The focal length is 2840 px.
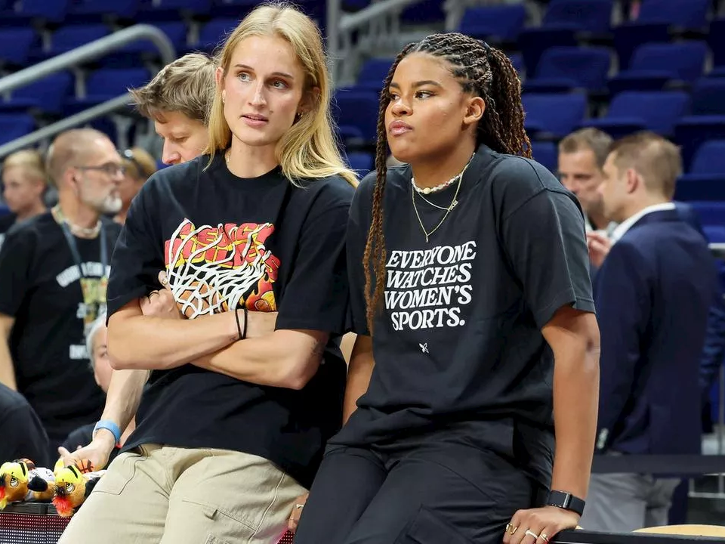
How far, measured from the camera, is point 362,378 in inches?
215

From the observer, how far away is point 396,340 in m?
5.22

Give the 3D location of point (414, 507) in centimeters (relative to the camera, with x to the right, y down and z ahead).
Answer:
(9, 40, 484)

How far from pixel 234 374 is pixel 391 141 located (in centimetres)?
53

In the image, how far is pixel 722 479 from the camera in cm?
1185

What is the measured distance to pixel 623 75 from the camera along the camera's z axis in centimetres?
1873

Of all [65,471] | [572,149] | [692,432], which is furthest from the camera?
[572,149]

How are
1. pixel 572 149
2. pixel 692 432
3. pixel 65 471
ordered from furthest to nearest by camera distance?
pixel 572 149
pixel 692 432
pixel 65 471

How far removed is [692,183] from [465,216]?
1050 cm

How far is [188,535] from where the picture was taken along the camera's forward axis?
510 centimetres

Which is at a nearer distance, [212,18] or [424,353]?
[424,353]

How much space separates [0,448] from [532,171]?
12.9 feet

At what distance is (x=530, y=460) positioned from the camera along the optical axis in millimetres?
5091

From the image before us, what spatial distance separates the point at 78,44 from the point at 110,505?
18624 mm

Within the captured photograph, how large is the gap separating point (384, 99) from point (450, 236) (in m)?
0.46

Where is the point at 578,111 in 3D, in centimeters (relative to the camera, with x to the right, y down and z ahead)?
(138, -102, 1810)

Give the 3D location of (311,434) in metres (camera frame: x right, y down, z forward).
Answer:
(-0.10, 0.31, 5.44)

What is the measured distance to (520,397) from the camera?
16.5ft

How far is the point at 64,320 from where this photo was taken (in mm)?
10629

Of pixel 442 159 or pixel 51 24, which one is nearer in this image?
pixel 442 159

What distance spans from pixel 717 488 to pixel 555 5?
9.47 m

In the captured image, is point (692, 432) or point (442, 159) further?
point (692, 432)

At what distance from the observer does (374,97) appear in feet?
61.6
